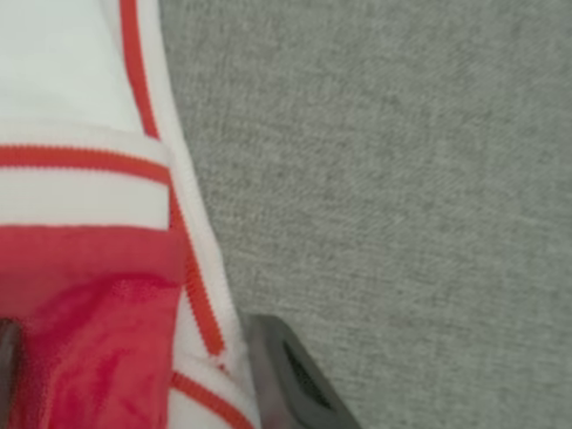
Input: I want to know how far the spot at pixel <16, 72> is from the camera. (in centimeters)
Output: The camera is 9.8 cm from the spot at pixel <16, 72>.
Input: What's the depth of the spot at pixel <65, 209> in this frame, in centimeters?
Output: Looks like 9.3 cm.
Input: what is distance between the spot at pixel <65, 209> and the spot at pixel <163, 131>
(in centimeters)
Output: roughly 2.3 cm
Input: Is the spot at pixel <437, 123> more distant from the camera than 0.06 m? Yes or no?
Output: Yes
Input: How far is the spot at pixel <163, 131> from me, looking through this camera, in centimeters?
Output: I'd say 10.5 cm.
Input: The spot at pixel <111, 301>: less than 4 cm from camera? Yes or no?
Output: No
